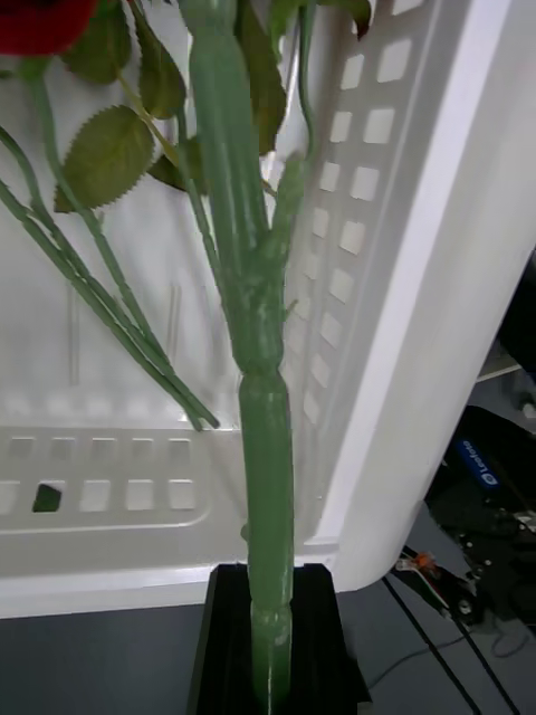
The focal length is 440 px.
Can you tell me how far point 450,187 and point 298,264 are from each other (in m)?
0.114

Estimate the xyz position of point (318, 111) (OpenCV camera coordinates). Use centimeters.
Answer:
(3.2, -14.1, 24.7)

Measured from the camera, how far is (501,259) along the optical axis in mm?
329

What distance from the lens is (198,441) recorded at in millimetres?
312

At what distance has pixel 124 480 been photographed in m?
0.273

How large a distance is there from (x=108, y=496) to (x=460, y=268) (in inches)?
11.35

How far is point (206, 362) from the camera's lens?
0.979ft

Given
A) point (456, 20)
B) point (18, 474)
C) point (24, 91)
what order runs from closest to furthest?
point (456, 20) < point (24, 91) < point (18, 474)

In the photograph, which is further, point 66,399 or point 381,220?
point 66,399

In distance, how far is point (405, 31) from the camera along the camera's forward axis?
0.181 meters

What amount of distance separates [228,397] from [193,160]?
0.525ft

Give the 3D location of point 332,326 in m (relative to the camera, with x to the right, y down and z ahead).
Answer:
(0.038, -0.017, 0.237)

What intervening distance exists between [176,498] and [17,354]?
132 mm

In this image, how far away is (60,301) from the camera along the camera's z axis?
0.260 m

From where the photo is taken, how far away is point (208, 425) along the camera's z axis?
1.045ft

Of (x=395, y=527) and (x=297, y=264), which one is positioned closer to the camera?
(x=297, y=264)

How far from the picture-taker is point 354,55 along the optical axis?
21.9 cm

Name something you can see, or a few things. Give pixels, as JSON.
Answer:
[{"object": "thick green rose stem", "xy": [251, 336]}, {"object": "white box wall", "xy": [426, 278]}]
